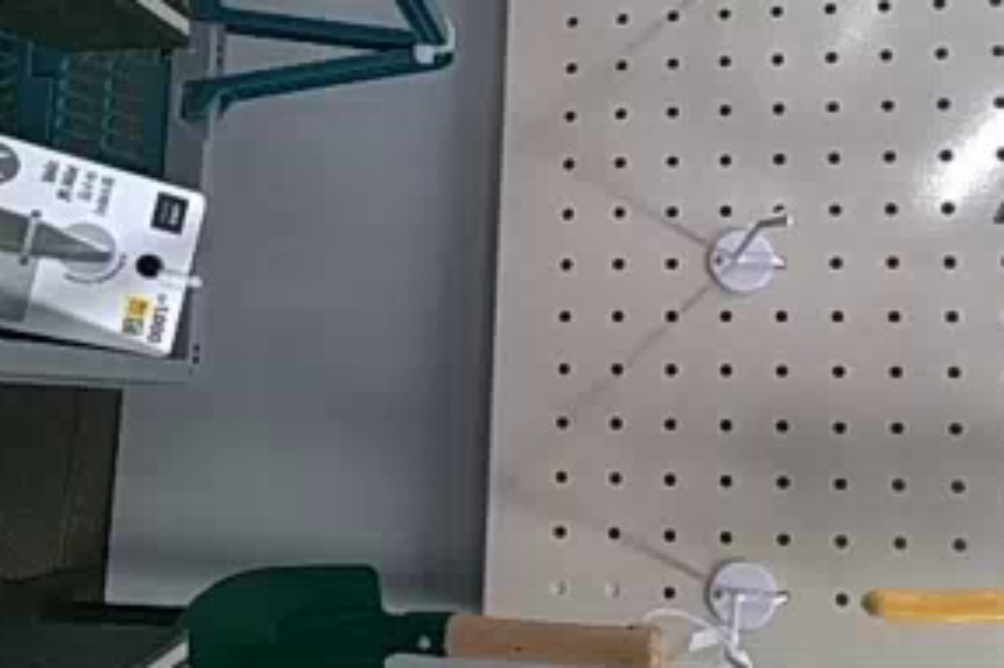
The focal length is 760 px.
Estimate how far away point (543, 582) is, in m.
0.40
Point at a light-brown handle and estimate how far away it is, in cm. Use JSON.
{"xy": [575, 645], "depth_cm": 30.1}
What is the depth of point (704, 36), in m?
0.43
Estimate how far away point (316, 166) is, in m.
0.49
